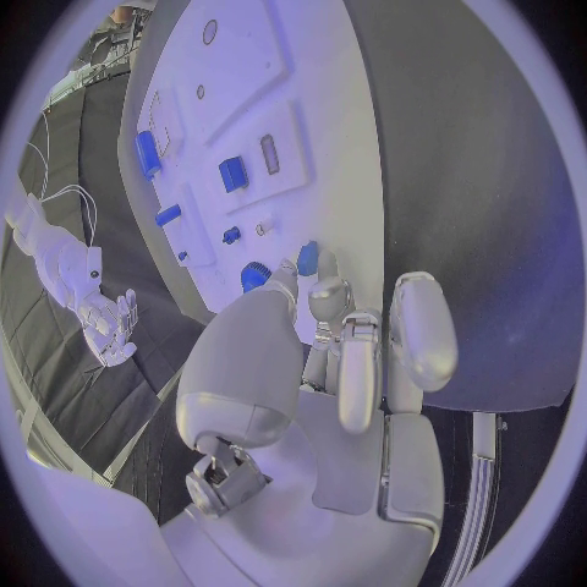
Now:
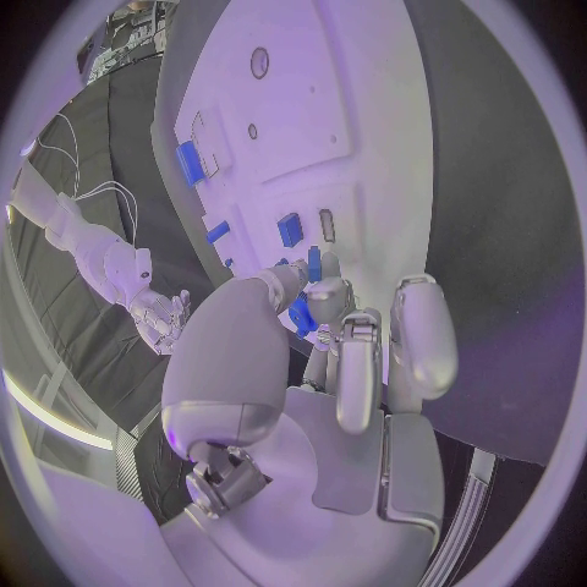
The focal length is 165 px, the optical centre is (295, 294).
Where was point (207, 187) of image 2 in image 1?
[162, 176]
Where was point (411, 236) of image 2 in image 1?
[357, 133]
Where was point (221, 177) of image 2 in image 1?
[174, 158]
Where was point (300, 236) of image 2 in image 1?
[244, 181]
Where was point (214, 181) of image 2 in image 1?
[168, 165]
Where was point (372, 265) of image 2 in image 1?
[322, 187]
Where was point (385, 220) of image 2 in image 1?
[327, 126]
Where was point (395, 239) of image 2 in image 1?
[341, 143]
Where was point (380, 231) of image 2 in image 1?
[324, 141]
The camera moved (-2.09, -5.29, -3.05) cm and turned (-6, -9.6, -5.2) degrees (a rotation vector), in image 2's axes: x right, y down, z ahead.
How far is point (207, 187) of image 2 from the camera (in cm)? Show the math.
Same point in image 1: (162, 176)
Lens distortion: too large to triangulate
Estimated depth ≈ 25.6 cm
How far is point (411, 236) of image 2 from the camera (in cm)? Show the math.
Same point in image 1: (357, 133)
Lens distortion: too large to triangulate
Estimated depth ≈ 9.6 cm
